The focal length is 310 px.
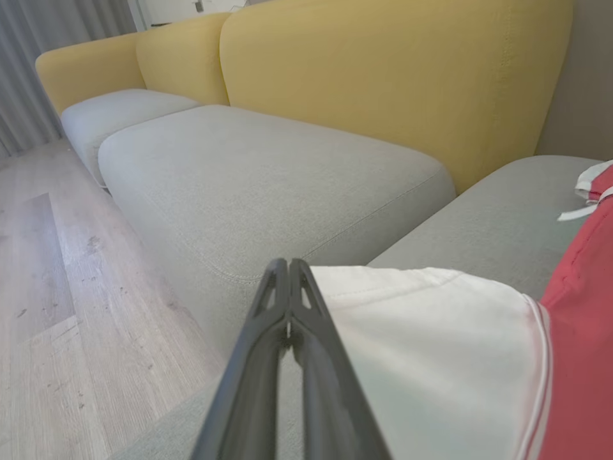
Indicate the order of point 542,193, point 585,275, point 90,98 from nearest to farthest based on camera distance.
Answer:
point 585,275, point 542,193, point 90,98

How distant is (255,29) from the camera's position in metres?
1.069

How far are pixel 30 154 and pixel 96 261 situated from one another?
6.697 ft

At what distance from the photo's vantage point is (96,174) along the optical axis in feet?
4.208

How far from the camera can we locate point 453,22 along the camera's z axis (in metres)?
0.607

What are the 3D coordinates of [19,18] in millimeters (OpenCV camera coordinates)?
(-2192, -1633, 2188)

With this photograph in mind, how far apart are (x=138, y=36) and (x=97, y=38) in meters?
0.901

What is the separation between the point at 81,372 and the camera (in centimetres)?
70.3

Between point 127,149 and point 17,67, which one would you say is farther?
point 17,67

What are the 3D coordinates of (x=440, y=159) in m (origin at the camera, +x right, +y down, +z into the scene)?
(0.302, -0.159, 0.726)

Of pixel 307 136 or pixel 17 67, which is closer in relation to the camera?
pixel 307 136

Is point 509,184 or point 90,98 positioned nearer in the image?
point 509,184

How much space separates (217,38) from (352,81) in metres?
0.788

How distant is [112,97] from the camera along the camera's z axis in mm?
1714

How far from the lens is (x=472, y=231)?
408 mm

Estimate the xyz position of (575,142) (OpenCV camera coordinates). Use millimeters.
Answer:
(649, -211, 777)

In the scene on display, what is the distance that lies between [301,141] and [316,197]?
0.273m

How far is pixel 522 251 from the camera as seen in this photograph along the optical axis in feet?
1.174

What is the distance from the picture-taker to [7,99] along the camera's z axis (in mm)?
2304

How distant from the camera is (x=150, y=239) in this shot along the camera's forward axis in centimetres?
68.4

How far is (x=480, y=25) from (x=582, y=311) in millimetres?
570

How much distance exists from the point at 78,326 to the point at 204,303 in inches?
23.89

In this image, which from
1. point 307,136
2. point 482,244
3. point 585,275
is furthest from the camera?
point 307,136
